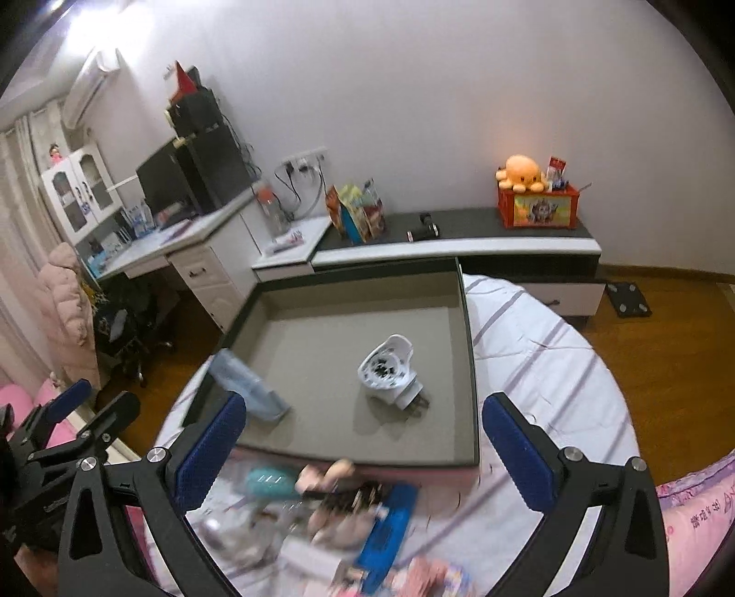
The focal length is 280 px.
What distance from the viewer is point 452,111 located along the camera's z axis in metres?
0.894

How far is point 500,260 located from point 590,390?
2.705ft

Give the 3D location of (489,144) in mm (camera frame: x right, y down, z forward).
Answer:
(535, -721, 952)

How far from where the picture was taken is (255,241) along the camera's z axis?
1.250 meters

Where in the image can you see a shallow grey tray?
(466, 348)

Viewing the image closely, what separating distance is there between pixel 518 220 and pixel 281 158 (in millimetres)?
1116

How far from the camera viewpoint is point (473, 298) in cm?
33.7

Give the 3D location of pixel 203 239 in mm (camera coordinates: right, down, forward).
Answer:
(-636, -303, 980)

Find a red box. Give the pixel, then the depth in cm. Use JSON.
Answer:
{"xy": [537, 202], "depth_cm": 87.2}

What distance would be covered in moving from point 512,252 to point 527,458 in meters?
0.989

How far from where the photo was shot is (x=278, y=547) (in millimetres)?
169

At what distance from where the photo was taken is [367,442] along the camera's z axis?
9.55 inches

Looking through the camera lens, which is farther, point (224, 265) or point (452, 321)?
point (224, 265)

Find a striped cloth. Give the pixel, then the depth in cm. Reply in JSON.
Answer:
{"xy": [542, 348], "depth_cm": 25.7}

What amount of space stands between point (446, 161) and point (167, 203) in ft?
5.051

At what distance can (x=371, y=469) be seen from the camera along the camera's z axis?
7.13 inches

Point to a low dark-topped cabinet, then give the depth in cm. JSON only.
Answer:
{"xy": [459, 225], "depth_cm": 108.0}

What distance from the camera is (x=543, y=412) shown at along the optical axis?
0.691 ft

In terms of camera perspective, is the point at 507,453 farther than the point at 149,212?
No

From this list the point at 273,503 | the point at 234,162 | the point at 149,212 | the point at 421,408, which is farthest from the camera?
the point at 149,212

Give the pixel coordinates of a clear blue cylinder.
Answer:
(250, 385)

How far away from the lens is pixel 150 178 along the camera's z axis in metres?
1.191
